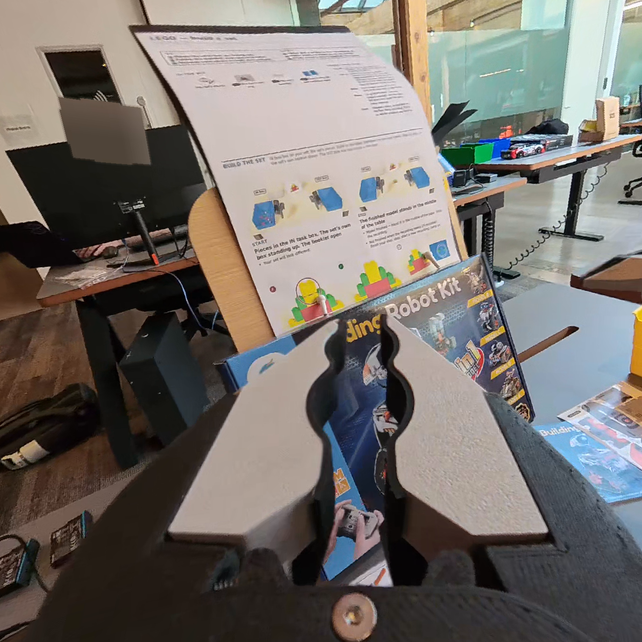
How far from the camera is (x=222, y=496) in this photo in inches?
2.77

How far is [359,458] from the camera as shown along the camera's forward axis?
348mm

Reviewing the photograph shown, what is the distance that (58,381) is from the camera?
99.79 inches

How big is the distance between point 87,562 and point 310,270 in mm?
383

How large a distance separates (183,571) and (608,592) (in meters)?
0.065

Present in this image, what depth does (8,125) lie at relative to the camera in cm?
361.2

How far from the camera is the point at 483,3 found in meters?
4.491

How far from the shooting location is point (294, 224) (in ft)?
1.394

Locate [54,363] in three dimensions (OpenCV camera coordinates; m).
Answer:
(-1.784, 0.317, 2.794)

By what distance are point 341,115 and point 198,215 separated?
0.667 feet

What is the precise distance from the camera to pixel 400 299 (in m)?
0.382

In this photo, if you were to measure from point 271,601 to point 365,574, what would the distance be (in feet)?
1.168

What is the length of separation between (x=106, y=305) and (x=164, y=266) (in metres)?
0.264

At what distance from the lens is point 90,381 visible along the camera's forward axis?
243.9 centimetres

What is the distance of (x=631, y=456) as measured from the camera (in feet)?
1.253

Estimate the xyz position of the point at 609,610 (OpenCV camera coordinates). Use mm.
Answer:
(41, 42, 45)

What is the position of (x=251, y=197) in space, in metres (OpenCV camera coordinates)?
(-0.066, -0.122, 0.408)
